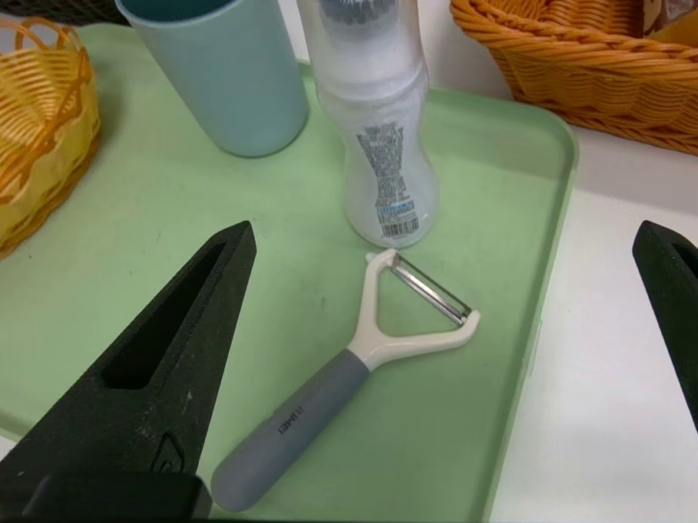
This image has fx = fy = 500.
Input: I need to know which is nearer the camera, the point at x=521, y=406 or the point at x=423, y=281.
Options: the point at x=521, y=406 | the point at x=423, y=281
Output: the point at x=521, y=406
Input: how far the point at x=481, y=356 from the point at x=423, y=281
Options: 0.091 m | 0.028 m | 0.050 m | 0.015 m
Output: 0.050 m
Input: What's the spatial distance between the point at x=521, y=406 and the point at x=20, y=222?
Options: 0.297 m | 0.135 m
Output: 0.297 m
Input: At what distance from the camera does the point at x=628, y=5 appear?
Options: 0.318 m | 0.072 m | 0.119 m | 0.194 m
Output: 0.318 m
